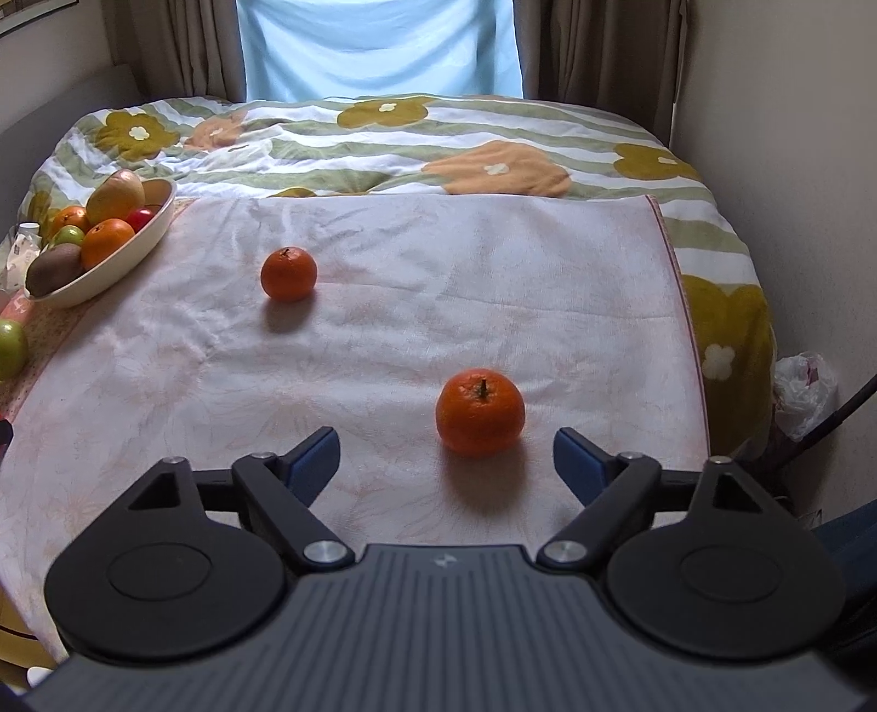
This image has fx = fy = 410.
To get the tangerine seen at x=108, y=236 centred in the shot as soon as possible, should the camera turn right or left? left
Suppose a robot must pull the tangerine seen at x=108, y=236, not push it, so it lines up with the image centre. Which side of the tangerine seen at x=108, y=236 should the gripper hold, left or right? right
Compared with the tangerine seen at x=108, y=236, does the small orange fruit seen at x=479, y=409 need the focus ring turned more toward minimum focus? yes
